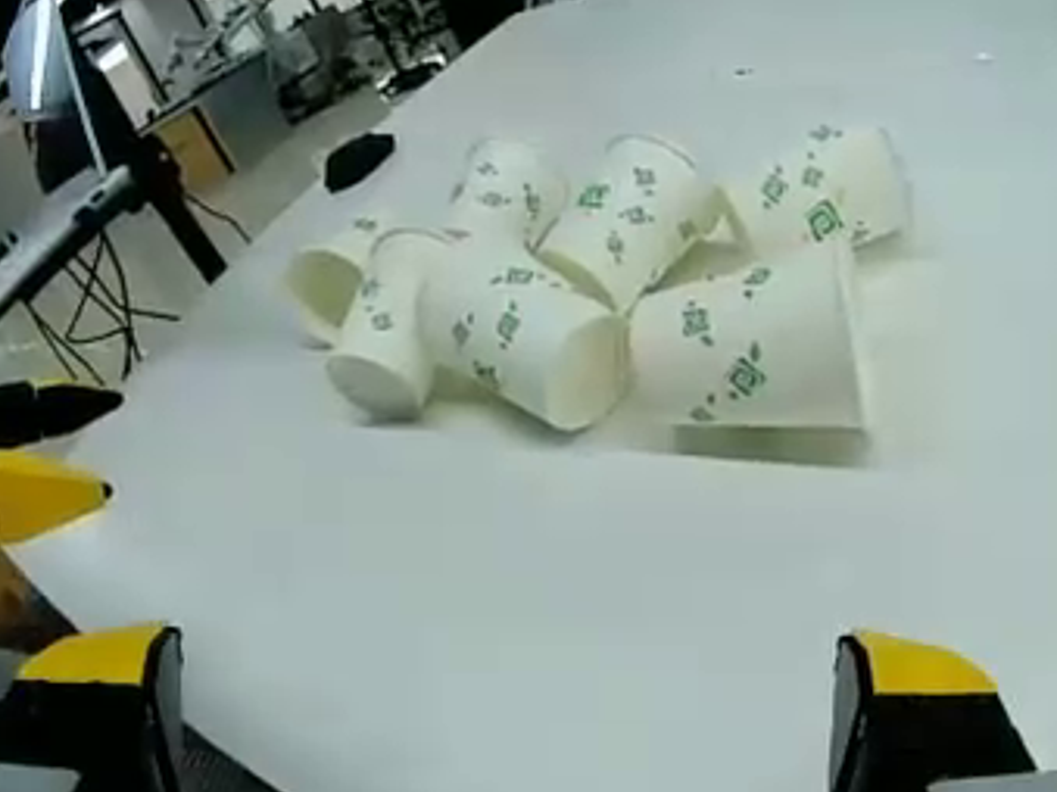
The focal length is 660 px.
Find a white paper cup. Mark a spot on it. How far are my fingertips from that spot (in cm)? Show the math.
Where the fingertips would meet: pixel (558, 582), depth ≈ 12.8 cm
White paper cup: pixel (544, 347), depth ≈ 26.4 cm
Ahead = object depth − fingertip depth = 26.4 − 12.8 = 13.6 cm
Right of the fingertips ≈ 0.5 cm
Down from the fingertips ≈ -4.2 cm
Straight-line distance = √(ahead² + right² + down²) = √(13.6² + 0.5² + (-4.2)²) = 14.2 cm
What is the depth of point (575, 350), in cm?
26.4
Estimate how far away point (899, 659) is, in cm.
7.2
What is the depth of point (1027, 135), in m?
0.311
